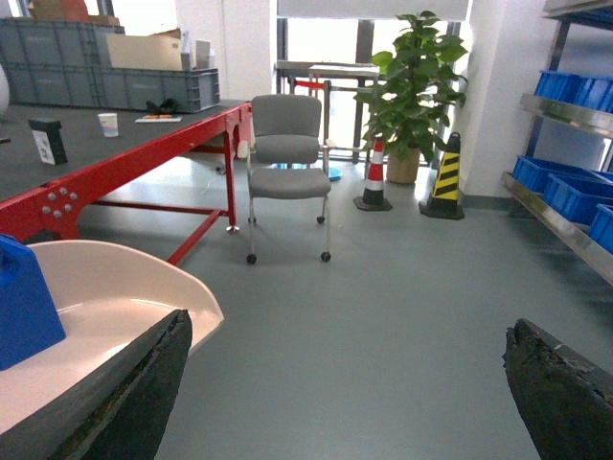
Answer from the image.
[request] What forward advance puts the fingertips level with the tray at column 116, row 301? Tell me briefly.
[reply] 0.181 meters.
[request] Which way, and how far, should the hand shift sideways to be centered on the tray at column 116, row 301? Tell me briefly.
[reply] It's 0.186 meters to the left.
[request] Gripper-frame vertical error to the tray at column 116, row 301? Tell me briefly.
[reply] Move the gripper 0.143 meters down.
